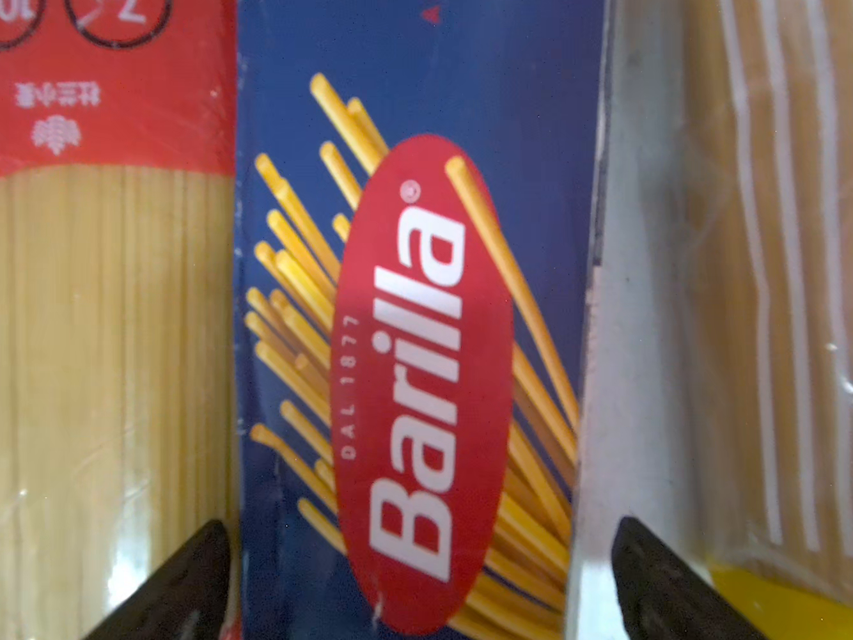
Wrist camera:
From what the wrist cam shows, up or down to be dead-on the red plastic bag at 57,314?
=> up
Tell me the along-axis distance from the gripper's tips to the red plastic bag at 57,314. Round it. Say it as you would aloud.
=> two centimetres
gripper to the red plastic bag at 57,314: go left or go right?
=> left
